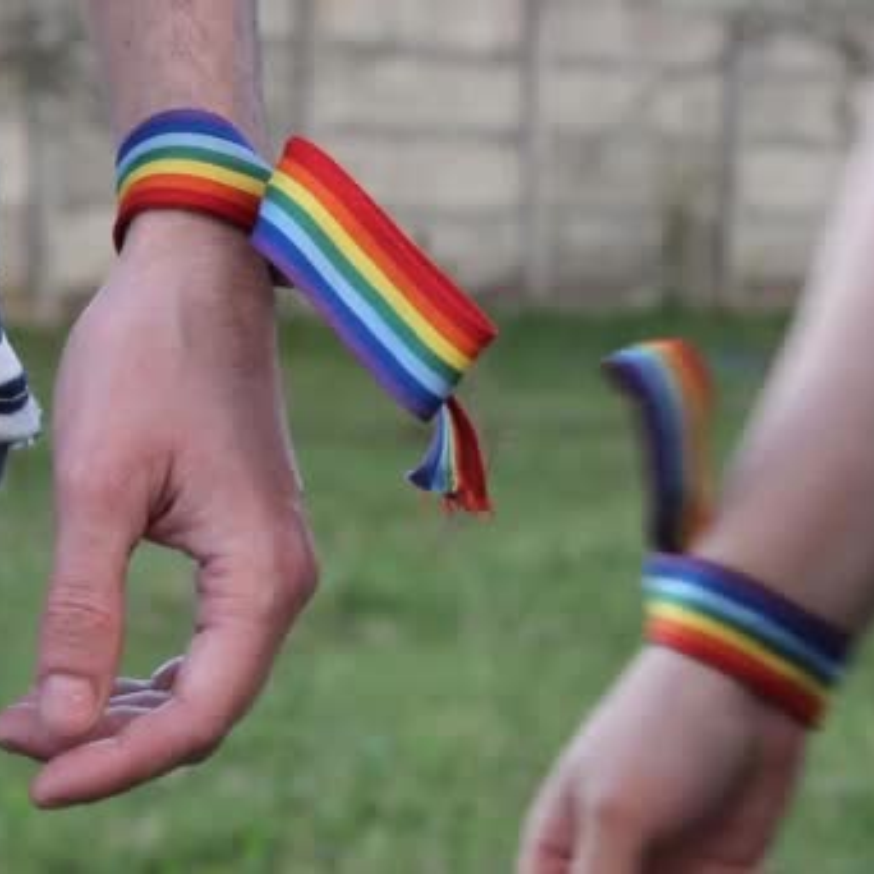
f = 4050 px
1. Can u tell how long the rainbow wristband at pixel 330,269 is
0.15 m
